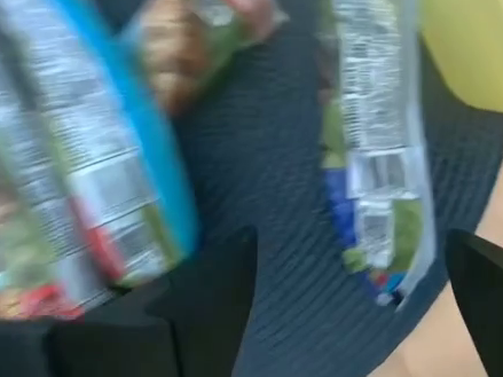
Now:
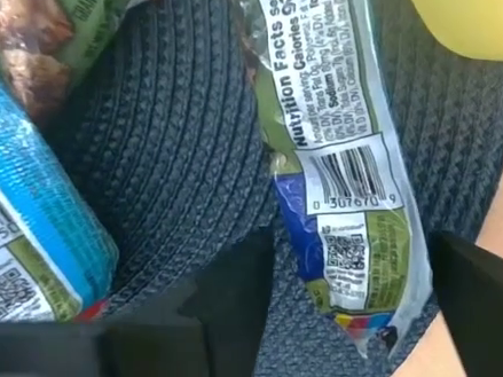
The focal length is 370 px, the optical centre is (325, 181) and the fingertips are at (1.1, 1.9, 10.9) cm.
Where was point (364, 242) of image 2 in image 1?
[389, 221]
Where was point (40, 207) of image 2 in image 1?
[165, 185]
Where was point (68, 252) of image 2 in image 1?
[176, 220]
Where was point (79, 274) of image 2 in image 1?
[181, 237]
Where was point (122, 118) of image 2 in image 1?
[223, 127]
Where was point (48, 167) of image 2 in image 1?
[173, 157]
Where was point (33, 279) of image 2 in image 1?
[152, 236]
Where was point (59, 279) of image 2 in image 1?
[169, 238]
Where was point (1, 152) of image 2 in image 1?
[146, 143]
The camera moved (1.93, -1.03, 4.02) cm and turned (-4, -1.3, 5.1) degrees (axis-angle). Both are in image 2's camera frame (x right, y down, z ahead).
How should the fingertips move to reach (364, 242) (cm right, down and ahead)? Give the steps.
In image 1: (389, 221)
Lens distortion: small
With the camera's turn undone = (389, 221) rotated by (4, 1.3, -5.1) degrees = (400, 189)
Shift in y = 189 − 242 = -53 px
Pixels from centre = 189 − 181 = 8 px
Depth = (focal length × move down − pixels from centre × move ahead) / shift = (370 × (-1.03) − 8 × 4.02) / (-53) = (-381.1 − 32.16) / (-53) = -413.26 / (-53) = 7.8 cm
Right of the camera = (x − centre x) × depth / focal length = (364 − 325) × 7.8 / 370 = 0.8 cm
Down from the camera = (y − centre y) × depth / focal length = (242 − 181) × 7.8 / 370 = 1.3 cm
Offset = (right, down, depth) − fingertips = (0.8, 1.3, 7.8) − (1.1, 1.9, 10.9) = (-0.3, -0.6, -3.1) cm
Between the fingers? maybe
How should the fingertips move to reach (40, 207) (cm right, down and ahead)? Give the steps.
In image 1: (165, 185)
Lens distortion: small
With the camera's turn undone = (165, 185) rotated by (4, 1.3, -5.1) degrees = (175, 173)
Shift in x = 175 − 40 = 135 px
Pixels from centre = 175 − 325 = -150 px
Depth = (focal length × move right − pixels from centre × move ahead) / shift = (370 × 1.93 − (-150) × 4.02) / 135 = (714.1 − (-603)) / 135 = 1317.1 / 135 = 9.8 cm
Right of the camera ≈ -7.7 cm
Down from the camera ≈ 0.7 cm
Offset = (right, down, depth) − fingertips = (-7.7, 0.7, 9.8) − (1.1, 1.9, 10.9) = (-8.8, -1.2, -1.1) cm
Between the fingers? no
